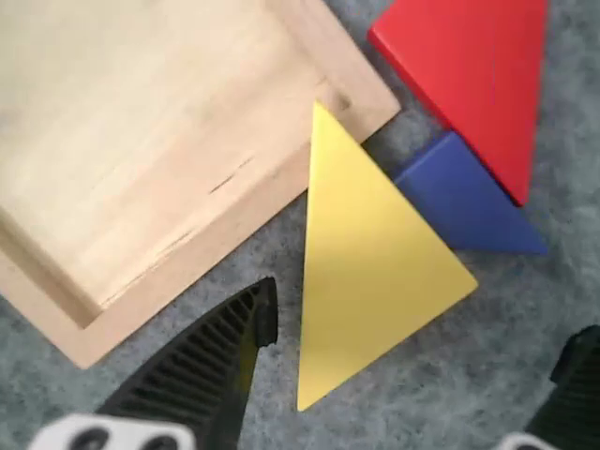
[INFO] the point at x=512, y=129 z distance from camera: 12.8 centimetres
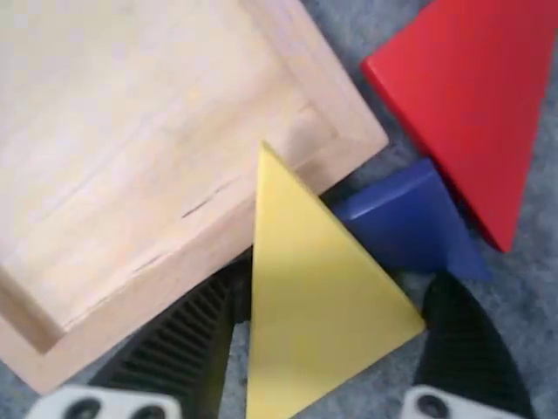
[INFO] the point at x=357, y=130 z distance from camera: 10.5 centimetres
